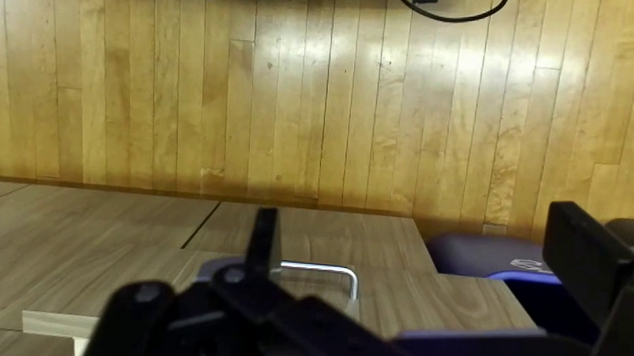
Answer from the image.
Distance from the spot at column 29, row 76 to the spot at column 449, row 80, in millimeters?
991 mm
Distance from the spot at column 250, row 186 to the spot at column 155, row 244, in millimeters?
399 mm
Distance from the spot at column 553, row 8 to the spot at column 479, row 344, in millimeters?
1197 mm
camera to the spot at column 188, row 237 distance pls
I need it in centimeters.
90.8 cm
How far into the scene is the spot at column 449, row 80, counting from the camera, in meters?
1.153 m
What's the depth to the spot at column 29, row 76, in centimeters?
118.2 cm
